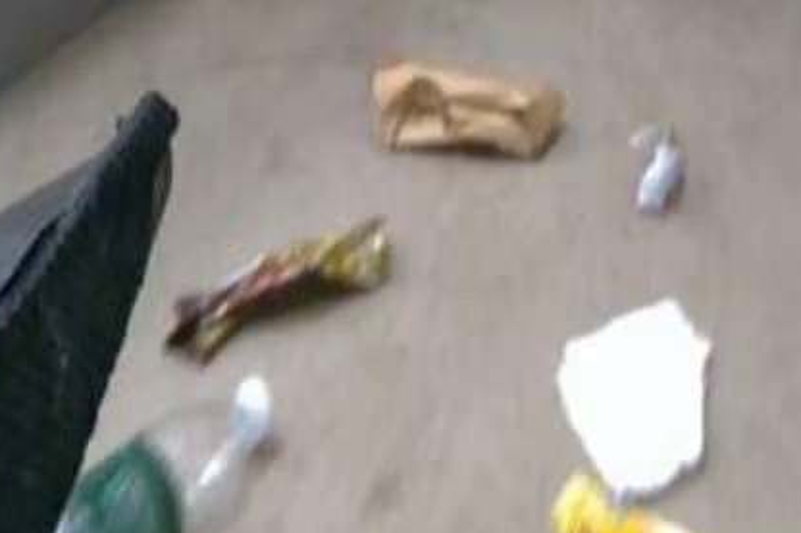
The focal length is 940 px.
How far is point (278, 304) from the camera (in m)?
0.763
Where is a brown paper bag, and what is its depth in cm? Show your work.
Location: (430, 106)
Opposite edges: (376, 104), (563, 115)
Size in the image = √((563 - 376)² + (115 - 104)²) = 187 px
Real size ≈ 19.1 cm
Distance = focal length × real size / size in the image = 940 × 19.1 / 187 = 96.0 cm
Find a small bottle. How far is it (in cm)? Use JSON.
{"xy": [160, 497], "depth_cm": 55.7}
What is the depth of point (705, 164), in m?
0.940
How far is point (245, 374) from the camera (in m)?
0.699
